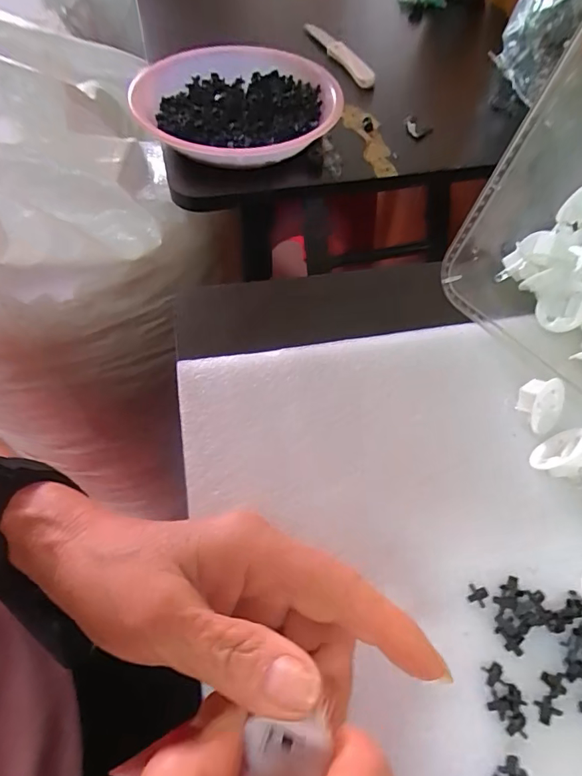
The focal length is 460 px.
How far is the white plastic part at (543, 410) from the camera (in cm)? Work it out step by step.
Edge pixels: (539, 379), (539, 436)
Real span ≈ 3.3 cm
Span in pixels = 436 − 379 = 57 px
Distance = focal length × real span / span in pixels = 460 × 3.3 / 57 = 26.6 cm
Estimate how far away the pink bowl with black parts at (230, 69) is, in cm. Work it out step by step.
Edge pixels: (128, 107), (344, 107)
Real span ≈ 20.0 cm
Span in pixels = 344 − 128 = 216 px
Distance = focal length × real span / span in pixels = 460 × 20.0 / 216 = 42.6 cm
